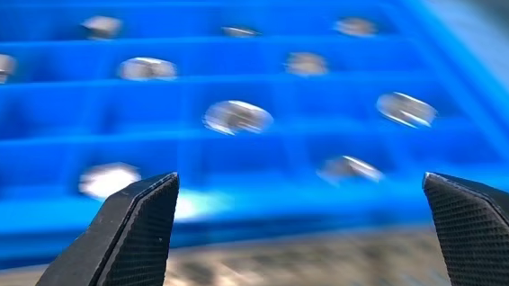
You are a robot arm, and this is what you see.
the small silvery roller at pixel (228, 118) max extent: 41 millimetres.
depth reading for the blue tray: 212 millimetres.
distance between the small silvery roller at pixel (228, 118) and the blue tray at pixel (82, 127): 90 millimetres.
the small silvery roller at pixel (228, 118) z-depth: 209 millimetres.
